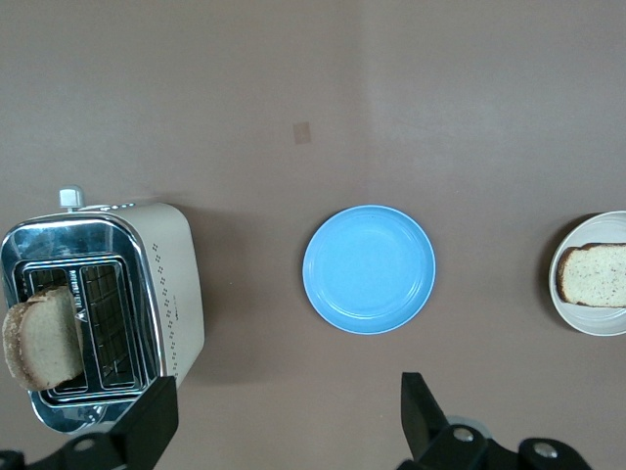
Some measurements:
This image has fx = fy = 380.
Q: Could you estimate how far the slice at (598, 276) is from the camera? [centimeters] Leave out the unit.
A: 58.0
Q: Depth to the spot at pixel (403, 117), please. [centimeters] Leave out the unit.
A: 55.2
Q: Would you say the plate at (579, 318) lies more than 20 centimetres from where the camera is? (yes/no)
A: yes
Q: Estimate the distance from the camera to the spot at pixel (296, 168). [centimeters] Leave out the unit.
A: 56.0
